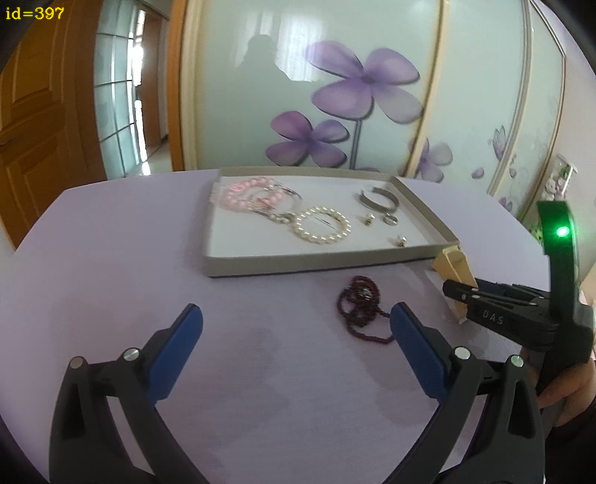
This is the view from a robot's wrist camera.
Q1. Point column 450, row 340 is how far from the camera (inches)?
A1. 6.5 in

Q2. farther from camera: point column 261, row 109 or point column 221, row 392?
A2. point column 261, row 109

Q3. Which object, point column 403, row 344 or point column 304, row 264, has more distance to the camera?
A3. point column 304, row 264

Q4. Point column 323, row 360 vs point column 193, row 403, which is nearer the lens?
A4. point column 193, row 403

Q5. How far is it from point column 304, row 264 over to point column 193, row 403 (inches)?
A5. 5.8 in

